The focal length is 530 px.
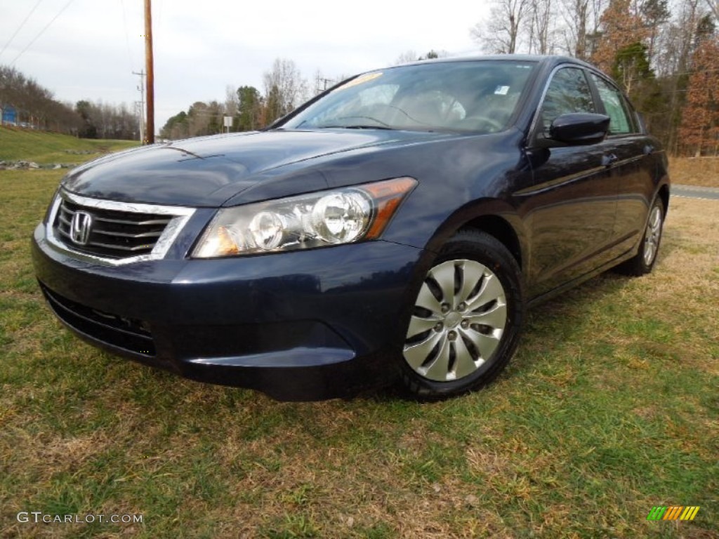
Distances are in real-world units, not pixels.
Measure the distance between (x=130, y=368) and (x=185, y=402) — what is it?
1.39 feet

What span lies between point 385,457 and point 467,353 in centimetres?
57

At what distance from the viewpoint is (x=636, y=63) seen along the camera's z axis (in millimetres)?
33438

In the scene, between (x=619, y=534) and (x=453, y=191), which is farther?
(x=453, y=191)

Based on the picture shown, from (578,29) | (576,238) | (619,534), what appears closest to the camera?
(619,534)

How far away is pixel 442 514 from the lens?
1.54 metres

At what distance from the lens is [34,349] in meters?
2.57

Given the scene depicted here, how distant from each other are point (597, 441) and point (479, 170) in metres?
1.09

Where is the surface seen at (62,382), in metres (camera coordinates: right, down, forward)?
(-1.24, 0.47, 2.23)

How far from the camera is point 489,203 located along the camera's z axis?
6.94 ft

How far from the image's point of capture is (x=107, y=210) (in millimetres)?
1818

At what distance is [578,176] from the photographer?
274 centimetres

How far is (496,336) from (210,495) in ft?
4.14

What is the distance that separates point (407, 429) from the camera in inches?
76.5

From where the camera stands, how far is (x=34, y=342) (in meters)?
2.66

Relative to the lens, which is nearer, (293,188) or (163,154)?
(293,188)

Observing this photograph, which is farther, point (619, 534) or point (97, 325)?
point (97, 325)

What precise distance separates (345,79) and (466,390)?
2.33 meters

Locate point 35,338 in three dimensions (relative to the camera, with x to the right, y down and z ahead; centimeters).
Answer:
(-165, 35, 272)

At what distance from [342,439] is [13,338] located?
191cm

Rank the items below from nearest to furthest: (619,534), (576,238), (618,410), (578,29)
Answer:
(619,534), (618,410), (576,238), (578,29)

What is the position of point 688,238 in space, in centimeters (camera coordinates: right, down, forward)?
(384, -36, 624)

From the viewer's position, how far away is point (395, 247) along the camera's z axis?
1.75 meters
